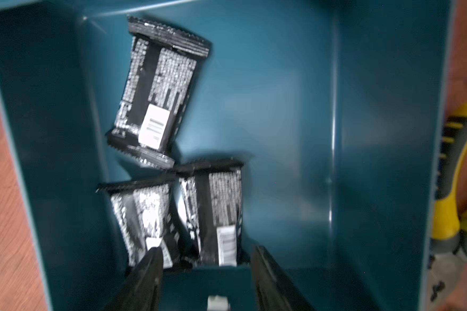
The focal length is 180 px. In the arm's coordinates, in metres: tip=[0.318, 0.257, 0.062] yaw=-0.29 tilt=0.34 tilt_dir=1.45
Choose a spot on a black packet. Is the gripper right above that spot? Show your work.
Black packet: pixel (169, 53)
Going straight down, the gripper lands at: (214, 229)
Error right in the image ≈ -0.030 m
Error up in the image ≈ 0.111 m
Image right, in the arm's axes = (cos(yaw), sin(yaw)) = (cos(-0.29), sin(-0.29)) = (0.958, -0.286)
Image up, in the arm's axes = (-sin(yaw), cos(yaw)) = (0.286, 0.958)
Move = error right × image right + error up × image up = -0.030 × (0.958, -0.286) + 0.111 × (0.286, 0.958) = (0.003, 0.115) m
Goal = tip + move = (0.318, 0.257) + (0.003, 0.115) = (0.321, 0.372) m
Distance to move = √(0.003² + 0.115²) = 0.115 m
Lined up (within 0.02 m)? 0.115 ≥ 0.02, so no
